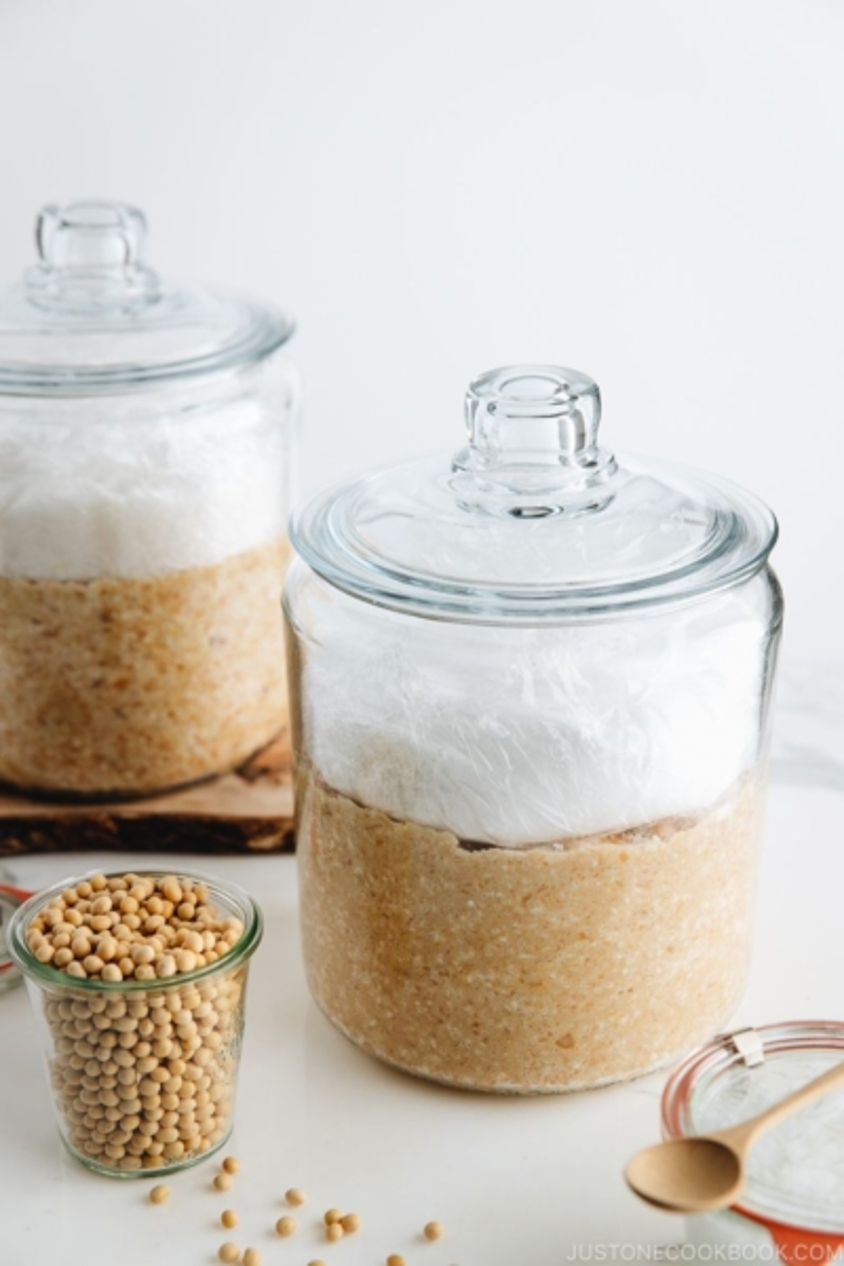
Input: how wide would u say the large glass jar at (532, 745) is
No need to be exact.
Output: roughly 0.17 m
Input: So how far away from us is the white plastic wrap at (532, 716) in this picture? No need to be exact.
Output: Maybe 0.95 m.
Input: Could you tell me how long the beige miso mixture at (526, 942) is in the real world? No need to be exact.
Output: around 0.16 m
Input: What's the depth of the clear glass lid at (532, 518) in this frame? No need to be exact.
Output: It's roughly 0.99 m from the lens.
Input: Need the white plastic wrap at (532, 716)'s length. No need to be exact.
Output: I'd guess 0.16 m.
Input: For a 0.04 m opening, is the glass lid knob at (532, 444) narrow enough?
Output: no
